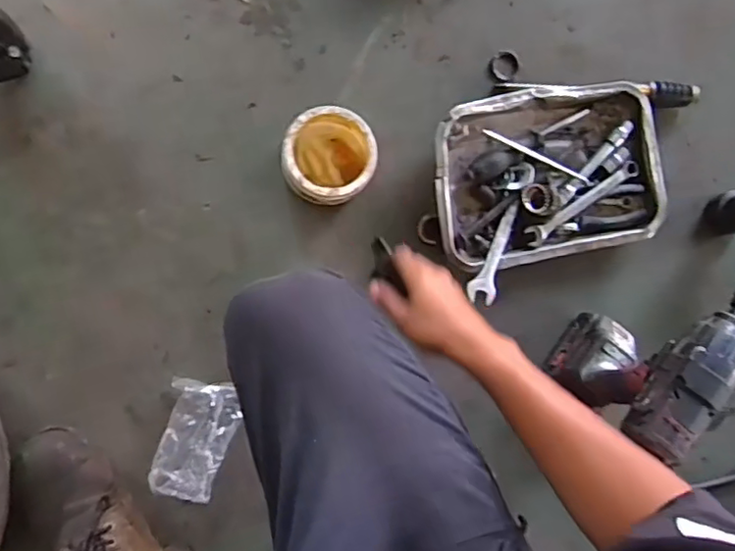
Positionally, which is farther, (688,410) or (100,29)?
(100,29)

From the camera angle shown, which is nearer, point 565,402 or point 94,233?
point 565,402

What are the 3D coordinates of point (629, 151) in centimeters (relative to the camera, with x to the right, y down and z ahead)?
(34.0, -16.1, 77.4)

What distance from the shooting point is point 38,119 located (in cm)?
72.5

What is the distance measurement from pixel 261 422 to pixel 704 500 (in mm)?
327

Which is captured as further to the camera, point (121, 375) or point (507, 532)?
point (121, 375)

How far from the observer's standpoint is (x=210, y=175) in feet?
2.47

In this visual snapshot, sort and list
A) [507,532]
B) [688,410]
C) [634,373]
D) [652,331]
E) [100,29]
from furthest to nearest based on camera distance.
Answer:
1. [652,331]
2. [100,29]
3. [634,373]
4. [688,410]
5. [507,532]

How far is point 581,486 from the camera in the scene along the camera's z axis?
482mm

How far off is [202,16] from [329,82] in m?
0.17

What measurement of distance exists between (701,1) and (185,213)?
2.503 ft

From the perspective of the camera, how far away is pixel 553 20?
0.80m

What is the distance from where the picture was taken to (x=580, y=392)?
73.9cm

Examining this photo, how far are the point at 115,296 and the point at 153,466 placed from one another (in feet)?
0.67

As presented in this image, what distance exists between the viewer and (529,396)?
1.667ft

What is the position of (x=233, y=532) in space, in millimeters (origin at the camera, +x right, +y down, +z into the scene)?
(-166, 319, 766)

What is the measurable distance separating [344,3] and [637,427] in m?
0.59

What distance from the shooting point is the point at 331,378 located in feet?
1.55

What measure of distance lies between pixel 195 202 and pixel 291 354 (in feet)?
1.16

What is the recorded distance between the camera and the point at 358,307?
0.51 meters

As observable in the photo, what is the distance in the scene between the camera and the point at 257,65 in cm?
74.7

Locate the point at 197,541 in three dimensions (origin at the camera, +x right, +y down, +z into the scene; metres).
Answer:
(-0.205, 0.323, 0.751)

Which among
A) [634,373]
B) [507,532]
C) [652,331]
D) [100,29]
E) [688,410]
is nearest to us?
[507,532]
